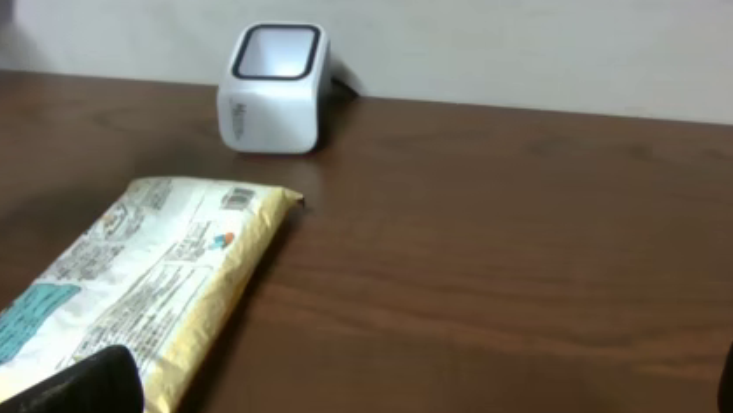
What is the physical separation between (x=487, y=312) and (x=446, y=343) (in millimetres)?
35

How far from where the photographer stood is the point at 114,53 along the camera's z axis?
690 millimetres

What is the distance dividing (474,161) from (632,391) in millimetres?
255

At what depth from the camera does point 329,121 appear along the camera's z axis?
58.1 cm

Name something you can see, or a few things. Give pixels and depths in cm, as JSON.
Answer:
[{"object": "packet", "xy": [114, 300], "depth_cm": 31.3}, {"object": "scanner", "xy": [277, 86], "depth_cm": 49.5}]

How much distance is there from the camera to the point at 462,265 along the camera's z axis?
37.9cm

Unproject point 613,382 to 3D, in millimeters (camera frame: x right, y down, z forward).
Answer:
(130, 92, 288)

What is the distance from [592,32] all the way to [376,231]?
30.7 cm

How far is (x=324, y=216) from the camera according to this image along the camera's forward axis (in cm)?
43.8

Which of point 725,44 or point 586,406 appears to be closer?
point 586,406

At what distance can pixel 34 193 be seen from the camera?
490 millimetres

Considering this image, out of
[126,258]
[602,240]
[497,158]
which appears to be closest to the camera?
[126,258]

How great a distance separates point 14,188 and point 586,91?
0.53 metres

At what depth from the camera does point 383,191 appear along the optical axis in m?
0.46

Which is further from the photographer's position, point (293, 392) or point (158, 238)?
point (158, 238)

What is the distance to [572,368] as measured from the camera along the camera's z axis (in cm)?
29.8

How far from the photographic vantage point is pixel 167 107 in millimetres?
628

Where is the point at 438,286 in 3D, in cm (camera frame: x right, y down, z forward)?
(4.7, 5.1, 36.2)
